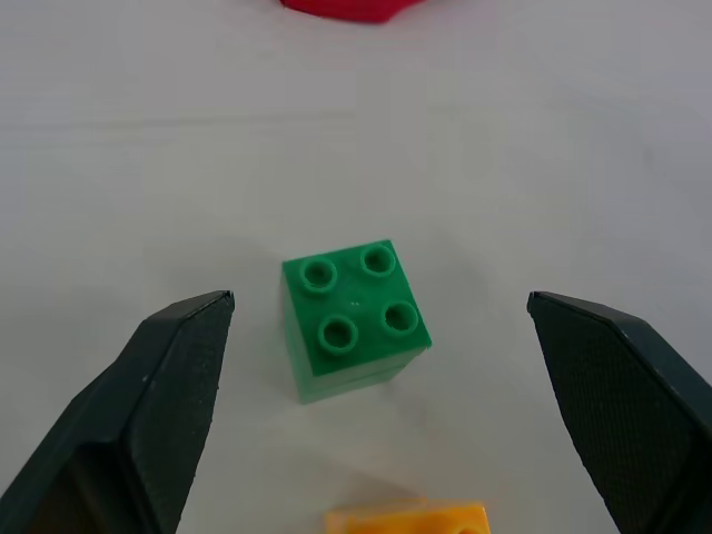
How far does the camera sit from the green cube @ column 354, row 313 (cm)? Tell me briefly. Somewhere near 11.0 cm.
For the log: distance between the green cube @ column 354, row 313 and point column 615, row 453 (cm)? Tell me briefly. ~6.1 cm
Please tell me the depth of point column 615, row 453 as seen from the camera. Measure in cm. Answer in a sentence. It's about 7.0 cm away.
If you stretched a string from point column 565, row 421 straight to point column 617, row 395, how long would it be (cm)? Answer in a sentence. The distance is about 1.8 cm.
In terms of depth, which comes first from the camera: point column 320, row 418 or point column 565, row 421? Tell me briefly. Looks like point column 565, row 421.
